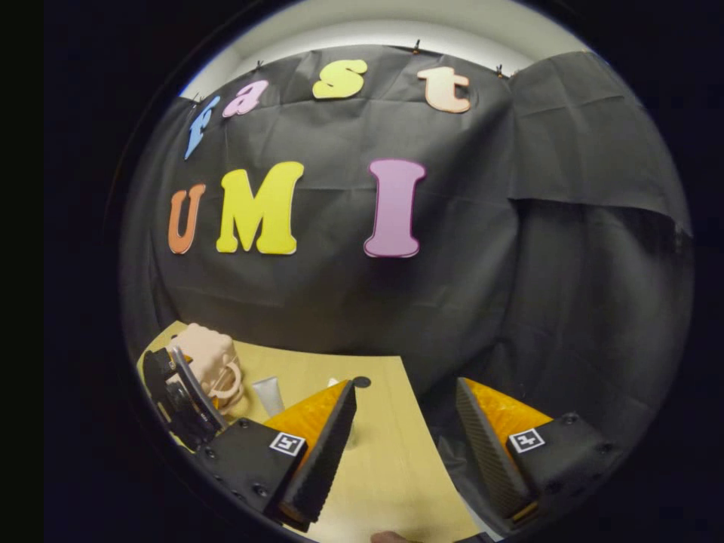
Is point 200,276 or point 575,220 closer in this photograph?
point 575,220

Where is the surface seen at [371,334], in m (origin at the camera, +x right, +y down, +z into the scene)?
(0.029, 0.236, 0.802)

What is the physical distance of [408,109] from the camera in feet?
2.210

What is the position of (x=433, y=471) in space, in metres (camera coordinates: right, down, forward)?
(0.124, 0.463, 0.328)

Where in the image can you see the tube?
(268, 394)

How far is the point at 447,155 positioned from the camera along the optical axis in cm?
70.1

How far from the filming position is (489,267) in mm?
783

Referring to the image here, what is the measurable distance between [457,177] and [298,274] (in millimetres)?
627

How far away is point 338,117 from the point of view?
678 mm

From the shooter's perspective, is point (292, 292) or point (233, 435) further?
point (292, 292)

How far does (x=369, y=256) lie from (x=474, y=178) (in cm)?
47.8

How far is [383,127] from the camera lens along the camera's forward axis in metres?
0.686

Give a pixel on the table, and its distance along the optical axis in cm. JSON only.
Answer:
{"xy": [391, 475], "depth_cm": 32.4}

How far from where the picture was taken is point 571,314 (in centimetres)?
53.8

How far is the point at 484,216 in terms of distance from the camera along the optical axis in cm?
75.4

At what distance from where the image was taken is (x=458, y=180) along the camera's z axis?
2.417 feet

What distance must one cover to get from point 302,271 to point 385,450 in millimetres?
602

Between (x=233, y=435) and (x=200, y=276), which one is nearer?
(x=233, y=435)

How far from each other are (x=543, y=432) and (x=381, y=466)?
0.487m

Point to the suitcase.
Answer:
[206,358]
